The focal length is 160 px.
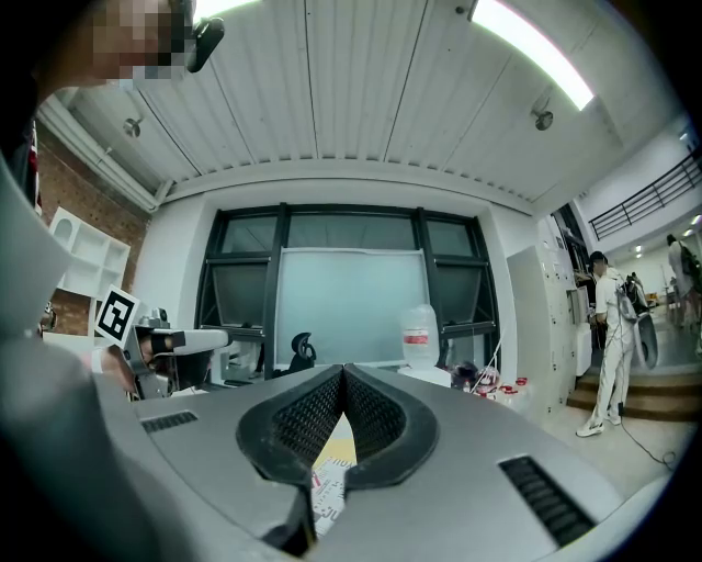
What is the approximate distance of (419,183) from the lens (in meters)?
1.59

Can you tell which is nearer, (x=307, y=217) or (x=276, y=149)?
(x=276, y=149)

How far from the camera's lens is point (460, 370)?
1.71 m

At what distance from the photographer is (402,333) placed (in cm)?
119.2

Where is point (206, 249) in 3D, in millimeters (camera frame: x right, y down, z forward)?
(-1663, -373, 1570)

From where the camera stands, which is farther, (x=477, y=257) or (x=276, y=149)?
(x=477, y=257)

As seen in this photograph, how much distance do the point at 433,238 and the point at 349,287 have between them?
1.28m

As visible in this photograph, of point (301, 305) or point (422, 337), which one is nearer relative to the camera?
point (422, 337)

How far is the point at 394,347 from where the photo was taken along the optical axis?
1.57 meters

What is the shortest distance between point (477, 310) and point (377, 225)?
1.71 meters

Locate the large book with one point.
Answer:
(328,493)

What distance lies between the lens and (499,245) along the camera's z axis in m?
1.58

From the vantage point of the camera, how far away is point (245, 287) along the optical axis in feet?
5.45

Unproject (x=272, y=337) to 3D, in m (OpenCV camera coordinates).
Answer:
(-0.726, 0.528, 1.445)

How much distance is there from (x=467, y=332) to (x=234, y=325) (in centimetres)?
261.2

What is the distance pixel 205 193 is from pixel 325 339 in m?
2.17

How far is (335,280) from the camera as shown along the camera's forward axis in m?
1.67

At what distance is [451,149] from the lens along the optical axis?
129.4cm
